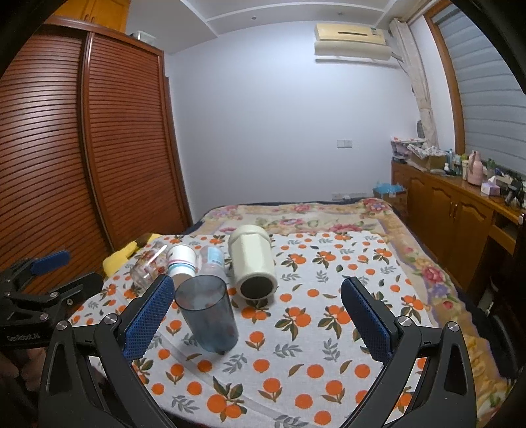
How wide is the cream cup located at (x=251, y=261) from the gripper's point of view? [m]
=> Approximately 0.071 meters.
